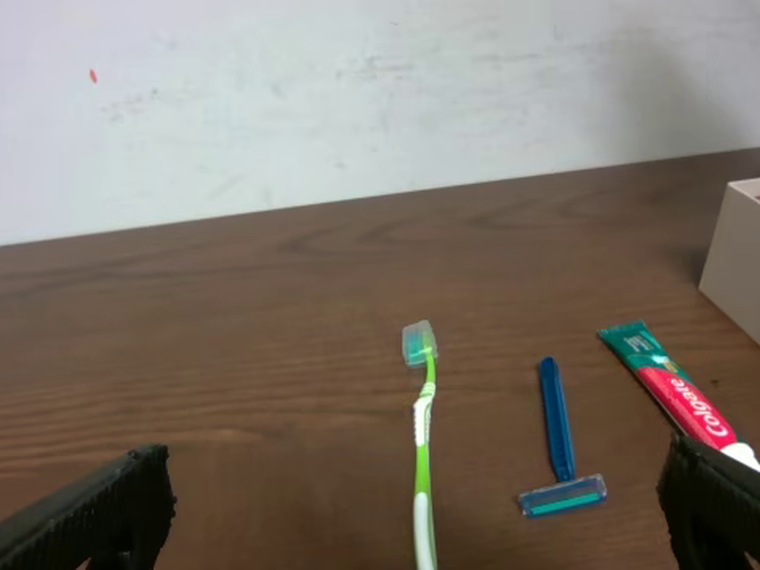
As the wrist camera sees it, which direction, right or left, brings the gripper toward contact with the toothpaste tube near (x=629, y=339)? Right
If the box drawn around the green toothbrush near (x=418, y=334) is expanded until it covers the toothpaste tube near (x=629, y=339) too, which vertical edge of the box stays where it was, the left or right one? Left
